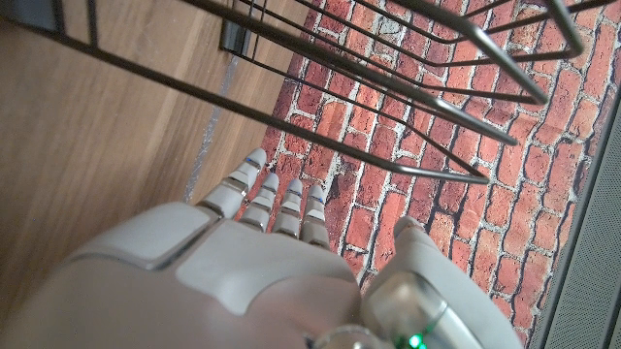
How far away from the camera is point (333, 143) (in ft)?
0.248

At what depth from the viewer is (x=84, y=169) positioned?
0.124 m

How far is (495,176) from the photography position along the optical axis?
1.835 ft

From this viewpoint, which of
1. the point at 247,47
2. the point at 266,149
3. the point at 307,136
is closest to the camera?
the point at 307,136

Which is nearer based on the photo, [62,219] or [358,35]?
[62,219]

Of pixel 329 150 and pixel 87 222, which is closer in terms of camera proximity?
pixel 87 222

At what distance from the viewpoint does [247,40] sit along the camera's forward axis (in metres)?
0.236

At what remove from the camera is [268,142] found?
0.510 m

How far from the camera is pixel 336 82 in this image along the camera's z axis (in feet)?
1.722

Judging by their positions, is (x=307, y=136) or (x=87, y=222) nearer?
(x=307, y=136)

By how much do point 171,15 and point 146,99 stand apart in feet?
0.179

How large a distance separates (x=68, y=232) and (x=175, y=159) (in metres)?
0.091

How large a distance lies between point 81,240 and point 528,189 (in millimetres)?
825

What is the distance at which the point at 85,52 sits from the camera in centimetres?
7.3

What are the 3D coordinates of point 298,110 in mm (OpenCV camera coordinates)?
(-39, -160, 517)

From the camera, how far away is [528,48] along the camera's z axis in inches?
21.88

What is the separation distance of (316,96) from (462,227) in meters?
0.478

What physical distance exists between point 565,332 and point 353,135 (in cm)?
144.8

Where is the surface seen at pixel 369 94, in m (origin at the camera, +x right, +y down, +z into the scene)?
(0.135, -0.200, 0.533)

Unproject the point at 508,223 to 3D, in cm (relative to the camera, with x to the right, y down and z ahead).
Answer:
(50.5, 9.9, 56.0)

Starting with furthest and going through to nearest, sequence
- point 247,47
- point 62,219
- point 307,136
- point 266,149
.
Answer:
point 266,149
point 247,47
point 62,219
point 307,136

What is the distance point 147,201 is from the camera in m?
0.186

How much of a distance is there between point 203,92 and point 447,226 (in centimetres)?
62.0
